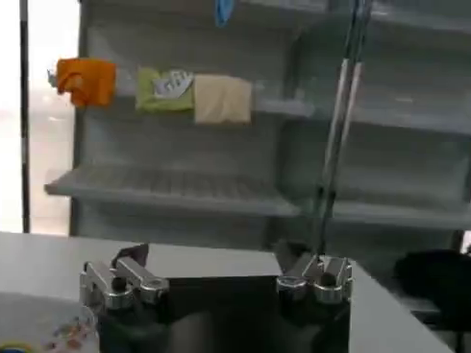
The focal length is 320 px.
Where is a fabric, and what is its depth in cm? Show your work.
Pixel: (85, 75)
Opposite edges: (57, 82), (114, 82)
Span in the image = 114 - 57 = 57 px
True span ≈ 18.5 cm
Depth = focal length * true span / span in the image = 320 * 18.5 / 57 = 103.9 cm
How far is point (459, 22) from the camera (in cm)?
108.2
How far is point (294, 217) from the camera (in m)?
1.177
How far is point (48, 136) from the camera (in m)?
1.632
